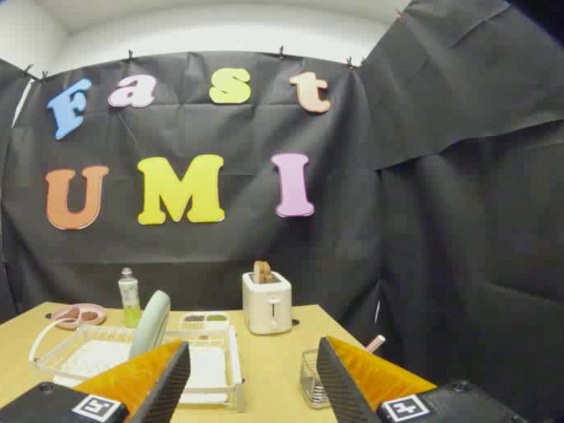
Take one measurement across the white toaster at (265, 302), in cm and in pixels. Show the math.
True span ≈ 13.1 cm
Endpoints: (242, 303), (290, 301)
Span in pixels = √((290 − 242)² + (303 − 301)²) = 48 px
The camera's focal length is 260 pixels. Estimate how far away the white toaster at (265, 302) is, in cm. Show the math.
Distance = focal length × true span / span in pixels = 260 × 13.1 / 48 = 71.0 cm
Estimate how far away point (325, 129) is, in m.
1.08
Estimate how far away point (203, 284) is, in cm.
101.9
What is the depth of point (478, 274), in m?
0.53
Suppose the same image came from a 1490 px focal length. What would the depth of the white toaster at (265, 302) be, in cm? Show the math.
Distance = focal length × true span / span in pixels = 1490 × 13.1 / 48 = 406.6 cm
